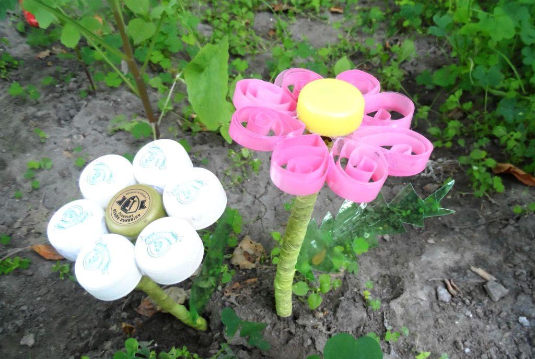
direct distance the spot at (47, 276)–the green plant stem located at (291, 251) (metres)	0.19
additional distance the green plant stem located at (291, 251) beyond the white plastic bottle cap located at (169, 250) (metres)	0.06
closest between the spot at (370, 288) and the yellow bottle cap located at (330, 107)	yellow bottle cap located at (330, 107)
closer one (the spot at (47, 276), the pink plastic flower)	pink plastic flower
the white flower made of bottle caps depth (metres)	0.29
